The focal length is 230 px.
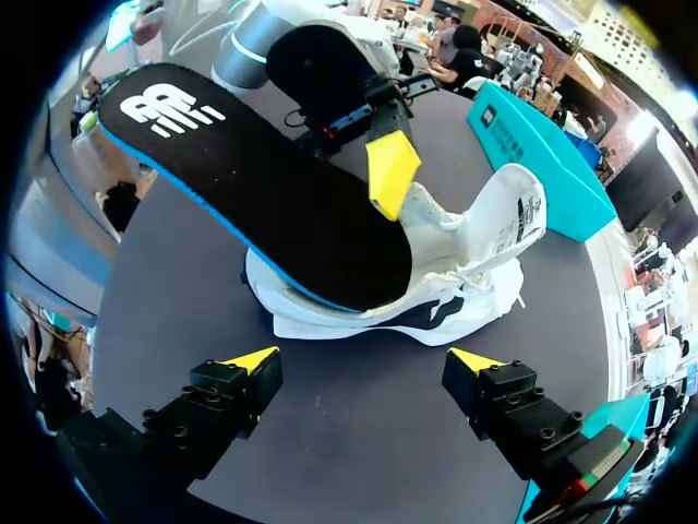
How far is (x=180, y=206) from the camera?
9.48 inches

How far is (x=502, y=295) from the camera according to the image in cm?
19.9

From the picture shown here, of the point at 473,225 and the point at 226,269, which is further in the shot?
the point at 226,269

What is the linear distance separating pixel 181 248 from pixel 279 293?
0.655ft

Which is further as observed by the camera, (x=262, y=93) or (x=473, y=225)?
(x=262, y=93)

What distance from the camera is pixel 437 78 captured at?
1.29 metres

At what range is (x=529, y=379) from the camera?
6.4 cm

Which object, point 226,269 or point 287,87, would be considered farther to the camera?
point 226,269

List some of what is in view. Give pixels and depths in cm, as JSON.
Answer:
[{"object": "tongue", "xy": [527, 213], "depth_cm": 11.8}]

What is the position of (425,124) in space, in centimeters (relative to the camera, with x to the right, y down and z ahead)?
(13.7, -31.7, 42.4)

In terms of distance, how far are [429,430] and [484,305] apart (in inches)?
5.59

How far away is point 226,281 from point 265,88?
518mm

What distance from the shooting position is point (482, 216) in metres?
0.16

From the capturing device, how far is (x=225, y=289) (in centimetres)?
21.3

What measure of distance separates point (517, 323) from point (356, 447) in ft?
0.84

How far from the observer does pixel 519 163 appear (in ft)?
1.04

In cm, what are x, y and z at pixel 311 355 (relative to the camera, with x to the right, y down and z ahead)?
(-5.0, 8.3, 20.5)

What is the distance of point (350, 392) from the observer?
196 mm
